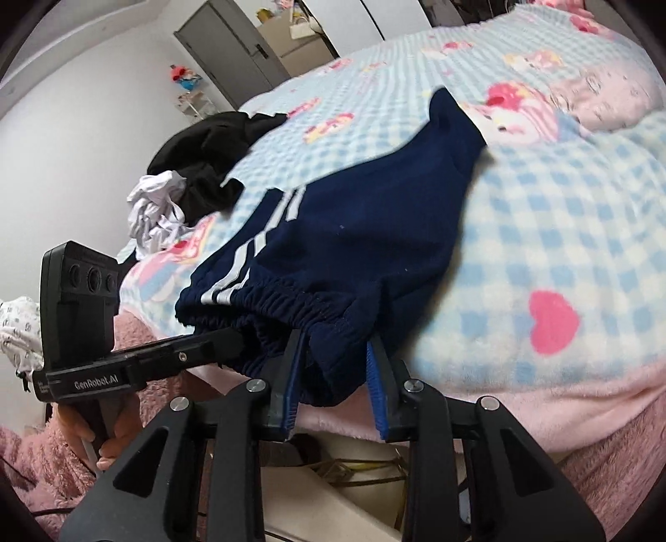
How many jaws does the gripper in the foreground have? Two jaws
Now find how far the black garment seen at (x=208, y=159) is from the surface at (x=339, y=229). ~24.0 in
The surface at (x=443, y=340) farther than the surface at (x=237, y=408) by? Just about 2.6 in.
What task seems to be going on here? Someone seems to be using a hand-held gripper to handle or fold clothing on a bed.
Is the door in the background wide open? No, the grey door looks closed.
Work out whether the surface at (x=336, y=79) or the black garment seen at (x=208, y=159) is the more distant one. The surface at (x=336, y=79) is further.
